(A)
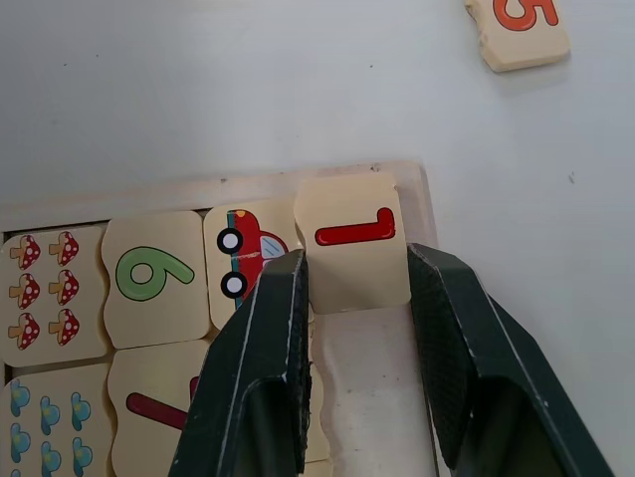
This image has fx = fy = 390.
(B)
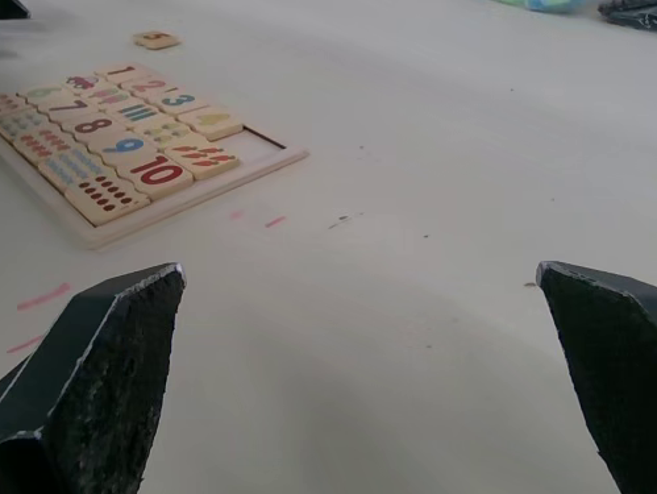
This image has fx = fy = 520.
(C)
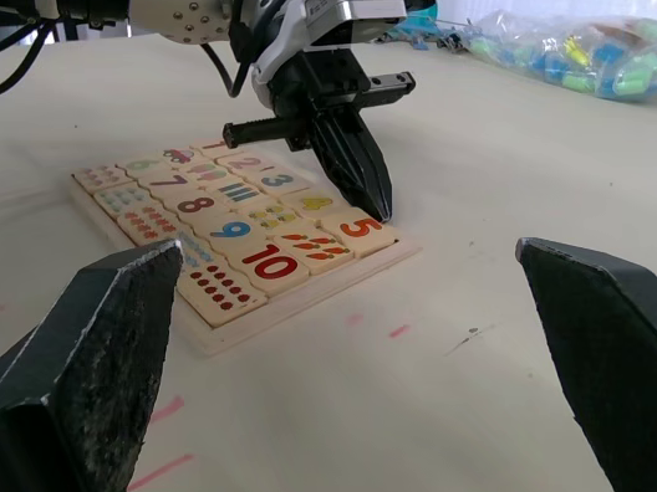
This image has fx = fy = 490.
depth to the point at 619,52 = 21.0 inches
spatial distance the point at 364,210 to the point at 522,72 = 17.9 inches
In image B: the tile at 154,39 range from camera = 17.4 inches
